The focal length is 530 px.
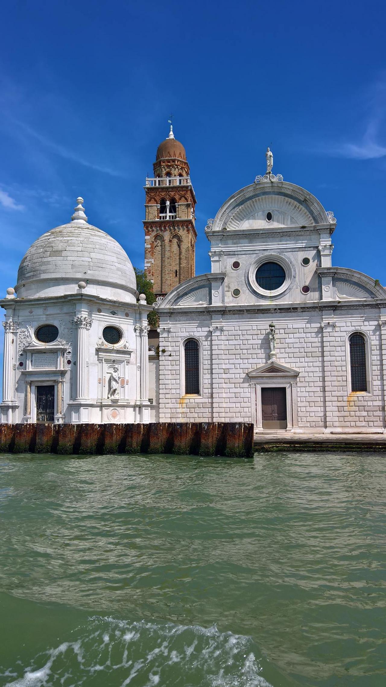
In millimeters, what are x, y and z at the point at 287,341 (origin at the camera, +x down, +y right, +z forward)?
(-79, 4511, 25406)

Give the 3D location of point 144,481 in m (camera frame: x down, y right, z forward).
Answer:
(3.36, -1.18, 12.94)

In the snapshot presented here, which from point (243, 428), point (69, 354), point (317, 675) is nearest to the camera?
point (317, 675)

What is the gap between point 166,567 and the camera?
6477 mm

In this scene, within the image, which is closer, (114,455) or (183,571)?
(183,571)

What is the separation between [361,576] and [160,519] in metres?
3.61

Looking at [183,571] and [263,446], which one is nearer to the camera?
[183,571]

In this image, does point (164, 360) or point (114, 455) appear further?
point (164, 360)

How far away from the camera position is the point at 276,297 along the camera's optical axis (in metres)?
25.8

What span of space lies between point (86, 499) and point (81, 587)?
4960mm

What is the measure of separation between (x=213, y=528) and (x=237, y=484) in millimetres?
4246

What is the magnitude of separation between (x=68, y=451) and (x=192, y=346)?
9084mm

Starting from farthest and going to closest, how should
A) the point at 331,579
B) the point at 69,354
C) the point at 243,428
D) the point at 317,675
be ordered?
the point at 69,354 → the point at 243,428 → the point at 331,579 → the point at 317,675

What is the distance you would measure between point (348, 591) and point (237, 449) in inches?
509

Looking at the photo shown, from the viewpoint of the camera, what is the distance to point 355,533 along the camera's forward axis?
7.96 meters

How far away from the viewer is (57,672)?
169 inches

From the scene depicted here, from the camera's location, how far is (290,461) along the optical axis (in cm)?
1741

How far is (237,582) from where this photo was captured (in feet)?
19.7

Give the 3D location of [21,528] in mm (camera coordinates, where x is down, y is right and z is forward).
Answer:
(2926, -2711, 8406)

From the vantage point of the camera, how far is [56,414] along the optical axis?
24219 mm

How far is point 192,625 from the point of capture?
4.93m

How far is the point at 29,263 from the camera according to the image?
88.8 feet

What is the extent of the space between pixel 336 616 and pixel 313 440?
1582cm
